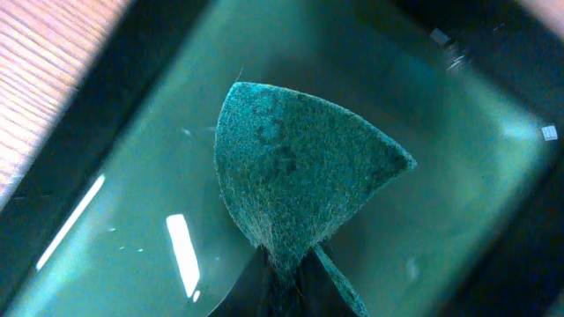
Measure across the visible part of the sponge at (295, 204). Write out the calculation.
Real span ~ 5.0 cm
Edges: (274, 267), (330, 102)
Apparent span = sqrt((330 - 274)**2 + (267 - 102)**2) = 174 px
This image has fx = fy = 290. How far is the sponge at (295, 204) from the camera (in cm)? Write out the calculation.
Depth = focal length * real span / apparent span = 290 * 5.0 / 174 = 8.3 cm
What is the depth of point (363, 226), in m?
0.139
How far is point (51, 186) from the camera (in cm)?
10.6
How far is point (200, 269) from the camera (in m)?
0.134
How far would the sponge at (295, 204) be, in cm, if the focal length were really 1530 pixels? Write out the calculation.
Depth = focal length * real span / apparent span = 1530 * 5.0 / 174 = 44.0 cm
